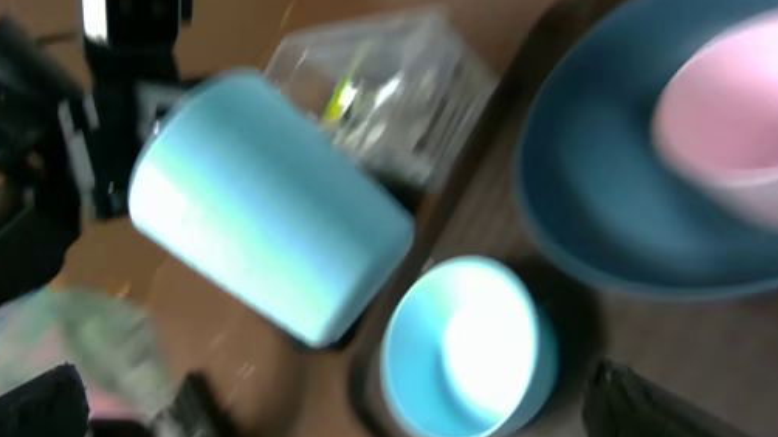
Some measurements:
the pinkish-white cup horizontal offset from tool tip: right 19.1 cm
the pinkish-white cup approach-axis distance ahead of gripper: 16.1 cm
